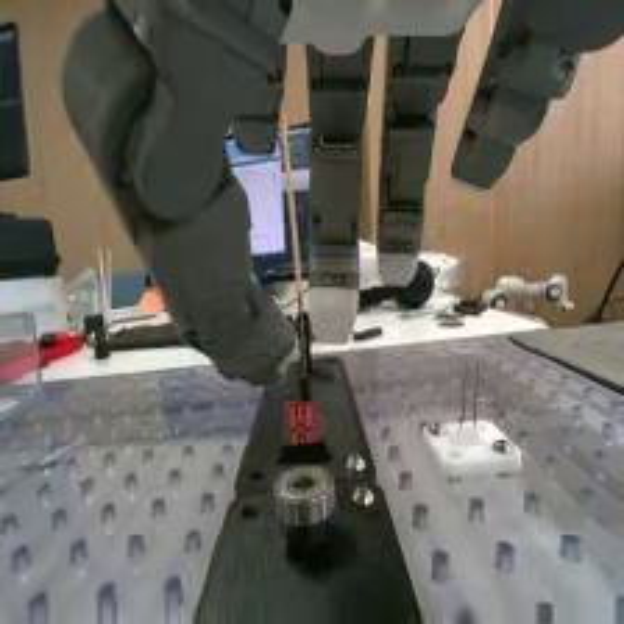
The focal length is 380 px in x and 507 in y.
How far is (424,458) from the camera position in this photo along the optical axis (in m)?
0.20

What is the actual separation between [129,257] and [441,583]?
2974 mm

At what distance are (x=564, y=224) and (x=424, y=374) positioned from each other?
9.612ft

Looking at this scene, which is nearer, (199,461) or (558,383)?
(199,461)

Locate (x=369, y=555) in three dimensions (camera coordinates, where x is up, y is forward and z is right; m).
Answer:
(-0.065, 0.135, 0.019)

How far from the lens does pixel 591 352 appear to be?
1.127ft

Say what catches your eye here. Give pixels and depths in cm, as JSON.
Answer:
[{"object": "bearing", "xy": [305, 491], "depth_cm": 14.0}, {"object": "bar", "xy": [299, 591], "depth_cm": 12.2}, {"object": "white block", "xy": [480, 449], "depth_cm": 19.0}]

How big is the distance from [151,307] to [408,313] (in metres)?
0.68

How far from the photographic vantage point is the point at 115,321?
1270 mm

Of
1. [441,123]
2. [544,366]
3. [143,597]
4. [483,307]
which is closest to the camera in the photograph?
[143,597]

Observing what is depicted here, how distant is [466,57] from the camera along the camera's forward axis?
247.4cm

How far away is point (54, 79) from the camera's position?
2.66 meters

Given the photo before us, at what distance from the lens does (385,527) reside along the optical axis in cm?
14.7

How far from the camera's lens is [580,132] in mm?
2630

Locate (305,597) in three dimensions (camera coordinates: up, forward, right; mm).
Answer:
(-69, 121, -4)

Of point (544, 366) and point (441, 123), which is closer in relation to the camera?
point (544, 366)

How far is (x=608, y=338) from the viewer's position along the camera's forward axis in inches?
14.84

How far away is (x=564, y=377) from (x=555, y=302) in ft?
8.28
